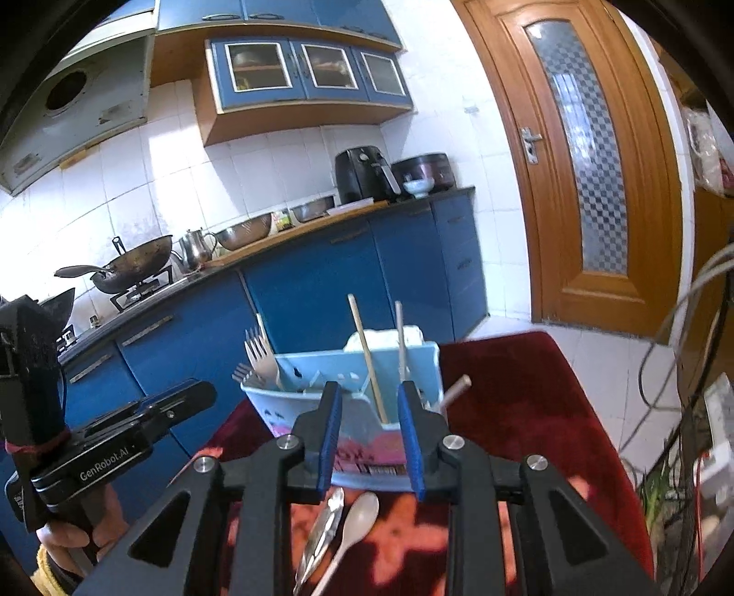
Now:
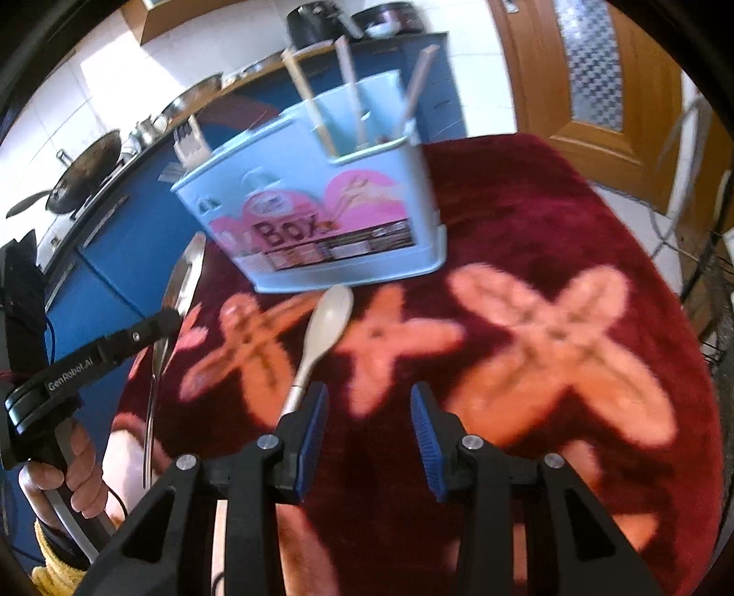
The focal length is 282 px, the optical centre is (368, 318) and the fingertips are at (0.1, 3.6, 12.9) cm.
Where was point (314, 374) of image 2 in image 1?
[347, 554]
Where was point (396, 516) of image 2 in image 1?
out of view
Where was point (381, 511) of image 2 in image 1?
out of view
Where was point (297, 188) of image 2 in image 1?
[352, 436]
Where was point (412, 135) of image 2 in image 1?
[443, 401]
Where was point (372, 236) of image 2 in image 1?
[401, 467]
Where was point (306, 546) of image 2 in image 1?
out of view
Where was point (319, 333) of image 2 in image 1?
[353, 528]
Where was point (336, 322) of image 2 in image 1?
[366, 523]
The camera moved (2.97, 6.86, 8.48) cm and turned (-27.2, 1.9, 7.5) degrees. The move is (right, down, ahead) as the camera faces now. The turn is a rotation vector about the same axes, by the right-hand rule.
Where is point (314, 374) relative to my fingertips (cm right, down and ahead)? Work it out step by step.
In image 1: (347, 554)
Lens distortion: too large to triangulate
Estimated depth ≈ 18.1 cm
Right of the camera = (x − centre x) × depth ÷ focal length = (314 − 368) × 18.1 ÷ 282 = -3.5 cm
Down from the camera = (y − centre y) × depth ÷ focal length = (374 − 318) × 18.1 ÷ 282 = 3.6 cm
Offset = (right, down, depth) − fingertips = (-3.5, 3.6, 18.1) − (0.1, 3.6, 12.9) = (-3.6, 0.0, 5.2) cm
Between the fingers? no
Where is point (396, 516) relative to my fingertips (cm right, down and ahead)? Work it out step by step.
In image 1: out of view, so can't triangulate
Estimated depth ≈ 11.1 cm
Right of the camera ≈ 1.4 cm
Down from the camera ≈ 9.6 cm
Offset = (right, down, depth) − fingertips = (1.4, 9.6, 11.1) − (0.1, 3.6, 12.9) = (1.3, 6.0, -1.8) cm
Between the fingers? no
